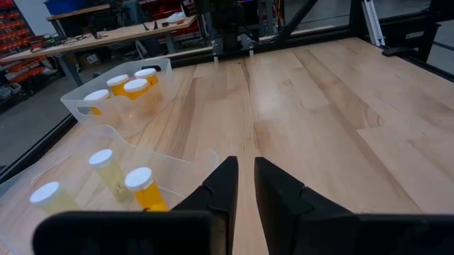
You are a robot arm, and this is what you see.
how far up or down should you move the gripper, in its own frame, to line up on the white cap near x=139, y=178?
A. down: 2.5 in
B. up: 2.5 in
A.
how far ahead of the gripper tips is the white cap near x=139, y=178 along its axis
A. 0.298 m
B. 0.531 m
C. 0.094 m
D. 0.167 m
C.
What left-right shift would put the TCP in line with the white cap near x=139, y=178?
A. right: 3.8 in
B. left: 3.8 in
B.
